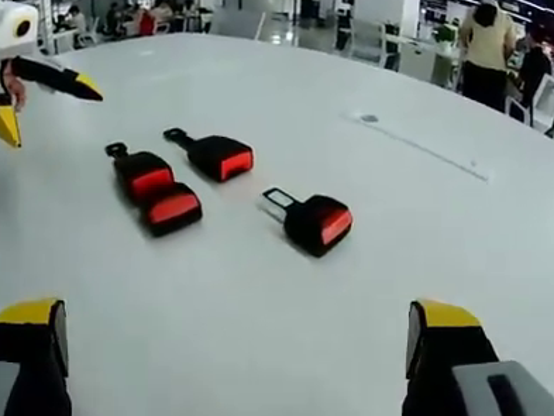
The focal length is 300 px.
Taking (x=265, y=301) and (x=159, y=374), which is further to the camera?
(x=265, y=301)

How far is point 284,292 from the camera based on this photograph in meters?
0.221

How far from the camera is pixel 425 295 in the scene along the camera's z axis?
22.6 cm

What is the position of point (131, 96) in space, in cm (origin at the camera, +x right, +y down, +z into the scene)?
(-31.0, -24.1, 56.0)

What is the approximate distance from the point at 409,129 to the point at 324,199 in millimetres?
384

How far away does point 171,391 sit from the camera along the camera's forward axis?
0.146m

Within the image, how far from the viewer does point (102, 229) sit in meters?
0.248

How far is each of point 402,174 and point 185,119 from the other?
0.355 m

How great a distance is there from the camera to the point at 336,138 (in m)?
0.462

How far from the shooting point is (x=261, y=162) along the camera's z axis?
0.375 m

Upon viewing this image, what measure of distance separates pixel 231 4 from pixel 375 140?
6148 mm

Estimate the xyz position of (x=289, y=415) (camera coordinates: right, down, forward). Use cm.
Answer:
(1.3, 12.1, 14.5)

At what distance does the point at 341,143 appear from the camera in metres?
0.453

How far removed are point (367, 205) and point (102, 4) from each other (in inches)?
267.93

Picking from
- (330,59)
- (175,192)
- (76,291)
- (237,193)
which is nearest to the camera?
(76,291)

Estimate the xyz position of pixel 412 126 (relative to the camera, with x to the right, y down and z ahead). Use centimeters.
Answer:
(28.8, -16.1, 56.4)

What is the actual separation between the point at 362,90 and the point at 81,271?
2.451 feet

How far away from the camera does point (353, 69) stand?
93.3cm

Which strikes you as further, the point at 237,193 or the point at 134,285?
the point at 237,193

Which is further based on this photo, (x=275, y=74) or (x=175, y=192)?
(x=275, y=74)

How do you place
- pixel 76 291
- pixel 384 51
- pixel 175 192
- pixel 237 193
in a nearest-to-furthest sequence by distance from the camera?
pixel 76 291 < pixel 175 192 < pixel 237 193 < pixel 384 51

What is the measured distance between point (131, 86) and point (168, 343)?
2.103 feet

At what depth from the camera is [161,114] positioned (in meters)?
0.482
